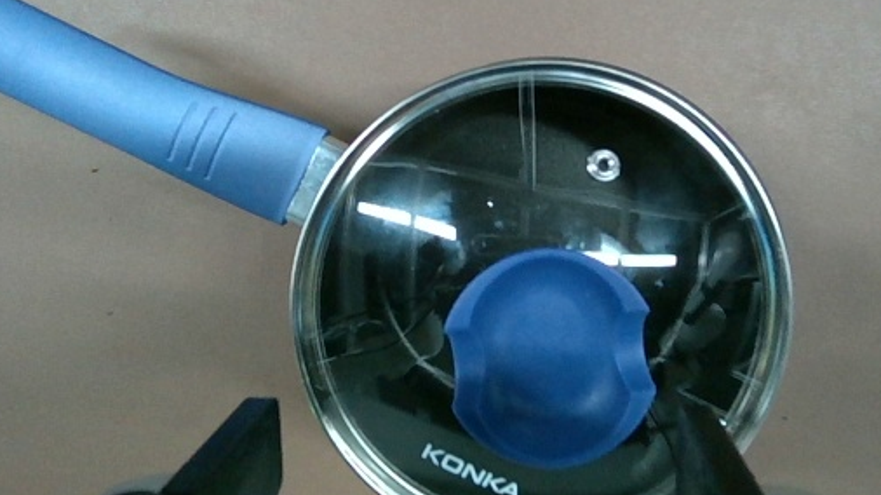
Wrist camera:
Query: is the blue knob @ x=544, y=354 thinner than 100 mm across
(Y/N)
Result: Y
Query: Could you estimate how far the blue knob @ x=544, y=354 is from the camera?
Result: approximately 178 mm
